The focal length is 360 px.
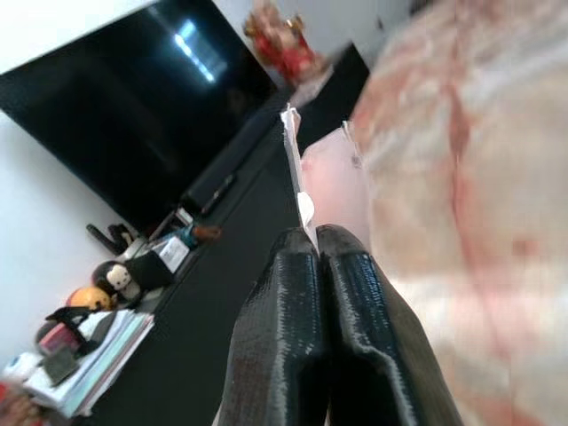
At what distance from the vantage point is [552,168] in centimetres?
22.2

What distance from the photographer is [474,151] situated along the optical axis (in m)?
0.286

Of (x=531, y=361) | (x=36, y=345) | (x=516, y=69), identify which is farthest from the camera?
(x=36, y=345)

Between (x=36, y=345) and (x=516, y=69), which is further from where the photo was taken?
(x=36, y=345)

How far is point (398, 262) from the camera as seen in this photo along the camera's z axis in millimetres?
250

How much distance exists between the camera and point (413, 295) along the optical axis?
0.221m

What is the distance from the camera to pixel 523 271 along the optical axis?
185mm

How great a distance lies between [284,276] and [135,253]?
115.9 centimetres

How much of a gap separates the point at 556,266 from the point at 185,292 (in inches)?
32.60

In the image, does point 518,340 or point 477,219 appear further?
point 477,219

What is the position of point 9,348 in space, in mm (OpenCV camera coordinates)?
(-740, 365, 958)

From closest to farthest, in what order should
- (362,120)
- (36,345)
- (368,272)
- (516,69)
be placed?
(368,272) → (516,69) → (362,120) → (36,345)

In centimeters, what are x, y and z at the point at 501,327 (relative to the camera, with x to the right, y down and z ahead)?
(10.4, 5.6, 17.1)

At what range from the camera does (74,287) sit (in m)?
1.070

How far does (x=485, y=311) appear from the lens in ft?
0.599

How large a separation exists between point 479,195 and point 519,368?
0.126 meters

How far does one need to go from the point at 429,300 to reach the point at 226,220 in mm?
837

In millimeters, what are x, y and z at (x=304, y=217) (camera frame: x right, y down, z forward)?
(5, 2, 99)

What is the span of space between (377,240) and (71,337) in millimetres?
832

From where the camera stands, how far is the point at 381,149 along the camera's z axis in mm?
393

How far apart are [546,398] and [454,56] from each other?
1.404ft

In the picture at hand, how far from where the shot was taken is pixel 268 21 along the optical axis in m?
1.541

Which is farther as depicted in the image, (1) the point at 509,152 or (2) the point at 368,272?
(1) the point at 509,152
